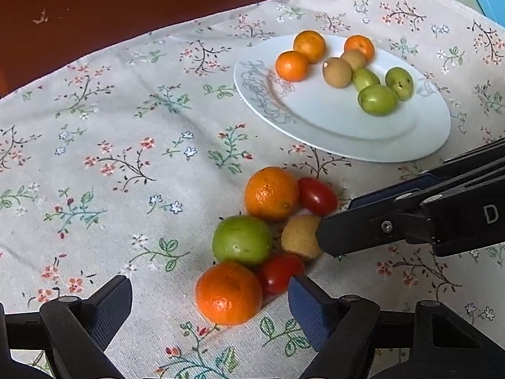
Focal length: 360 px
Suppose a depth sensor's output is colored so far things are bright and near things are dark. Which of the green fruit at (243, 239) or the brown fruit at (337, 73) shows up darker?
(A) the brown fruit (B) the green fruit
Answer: B
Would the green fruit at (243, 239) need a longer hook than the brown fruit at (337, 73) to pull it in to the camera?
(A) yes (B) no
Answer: B
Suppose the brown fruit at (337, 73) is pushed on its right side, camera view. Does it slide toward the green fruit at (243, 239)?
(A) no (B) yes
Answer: B
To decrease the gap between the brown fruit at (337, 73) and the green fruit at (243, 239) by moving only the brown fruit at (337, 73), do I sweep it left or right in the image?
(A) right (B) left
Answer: B
